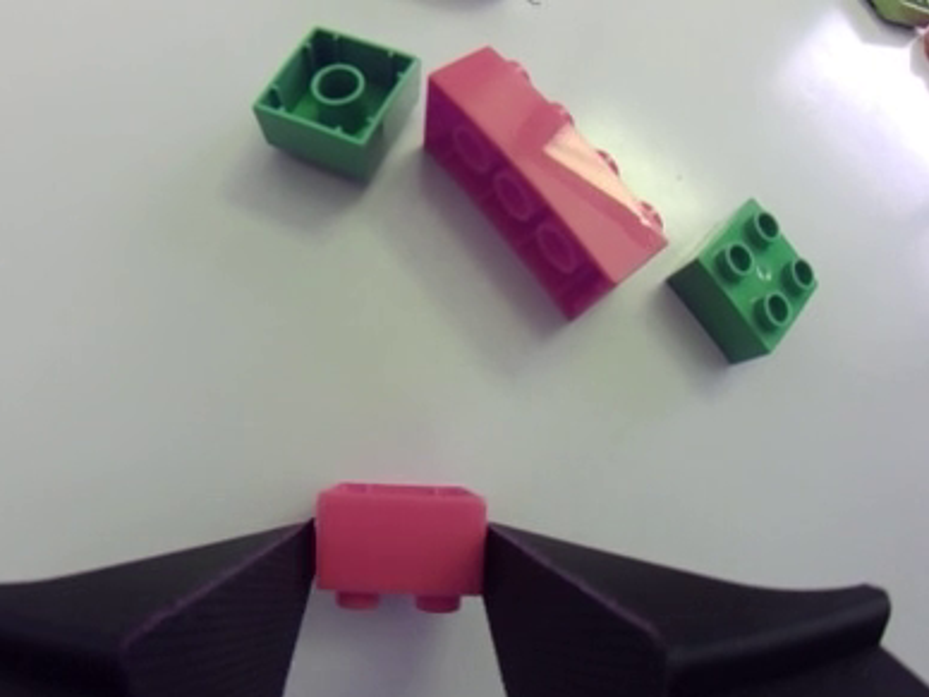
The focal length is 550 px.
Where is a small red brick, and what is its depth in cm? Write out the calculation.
Location: (398, 532)
Opposite edges: (397, 596), (402, 485)
Size in the image = sqrt((402 - 397)**2 + (596 - 485)**2) = 111 px
Actual size ~ 1.9 cm
Depth = focal length * actual size / size in the image = 550 * 1.9 / 111 = 9.4 cm
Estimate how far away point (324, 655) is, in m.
0.124
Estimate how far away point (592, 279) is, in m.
0.109
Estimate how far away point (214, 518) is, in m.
0.129
